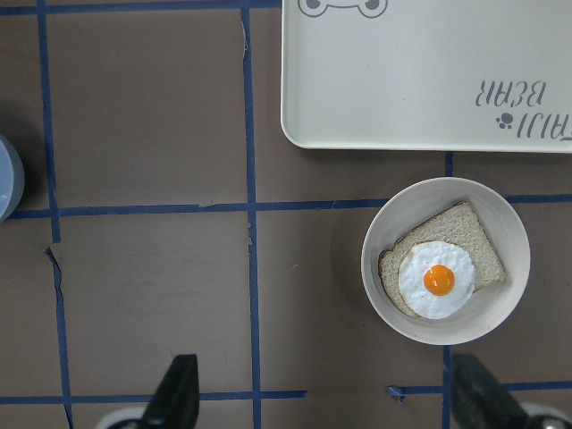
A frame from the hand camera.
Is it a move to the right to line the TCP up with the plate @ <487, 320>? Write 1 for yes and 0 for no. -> 1
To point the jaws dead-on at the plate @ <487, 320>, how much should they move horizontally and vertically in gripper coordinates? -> right 22.2 cm / down 10.4 cm
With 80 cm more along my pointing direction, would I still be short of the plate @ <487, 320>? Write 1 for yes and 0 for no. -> 0
